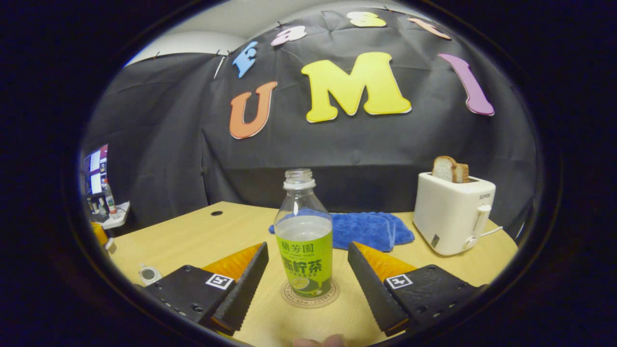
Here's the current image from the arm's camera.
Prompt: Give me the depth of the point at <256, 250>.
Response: From where the picture was taken, the point at <256, 250> is about 12 cm away.

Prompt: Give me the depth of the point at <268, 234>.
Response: From where the picture was taken, the point at <268, 234> is about 39 cm away.

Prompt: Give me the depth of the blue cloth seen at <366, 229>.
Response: From where the picture was taken, the blue cloth seen at <366, 229> is about 35 cm away.

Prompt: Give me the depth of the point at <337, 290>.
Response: From where the picture was taken, the point at <337, 290> is about 18 cm away.

